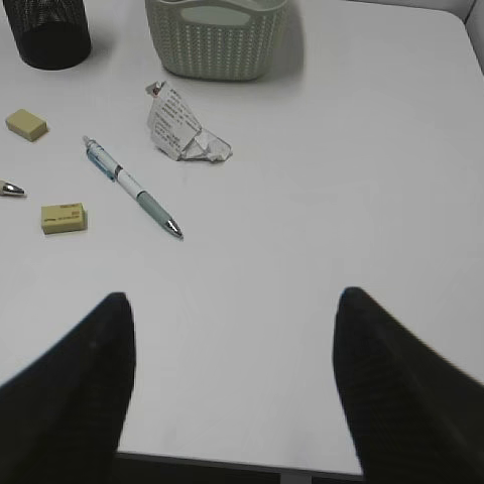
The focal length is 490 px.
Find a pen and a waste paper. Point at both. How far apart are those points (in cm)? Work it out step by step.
Pen: at (132, 187), depth ≈ 42.7 cm
Waste paper: at (182, 131), depth ≈ 45.1 cm
Gap in the image plane ≈ 6.6 cm
Depth gap = 45.1 − 42.7 = 2.4 cm
Straight-line distance = √(gap in the image plane² + depth gap²) = √(6.6² + 2.4²) = 7.0 cm
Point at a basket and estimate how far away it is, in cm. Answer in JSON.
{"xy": [217, 35], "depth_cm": 48.2}
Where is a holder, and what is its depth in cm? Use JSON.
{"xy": [47, 29], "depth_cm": 50.0}
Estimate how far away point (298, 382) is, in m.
0.340
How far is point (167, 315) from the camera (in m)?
0.365
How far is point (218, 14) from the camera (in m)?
0.465
